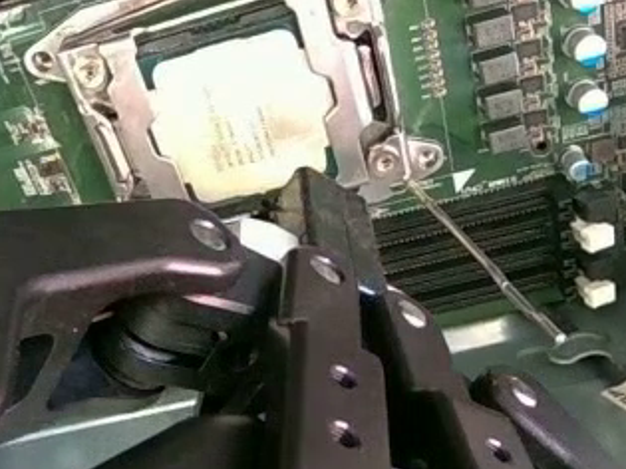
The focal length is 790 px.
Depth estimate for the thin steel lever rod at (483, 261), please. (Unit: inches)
9.6
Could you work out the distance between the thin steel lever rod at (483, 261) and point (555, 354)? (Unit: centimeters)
3.6
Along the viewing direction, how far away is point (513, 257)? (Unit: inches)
9.7
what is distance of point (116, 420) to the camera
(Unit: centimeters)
26.3
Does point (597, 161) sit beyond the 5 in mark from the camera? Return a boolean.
true
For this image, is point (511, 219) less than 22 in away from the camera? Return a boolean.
true
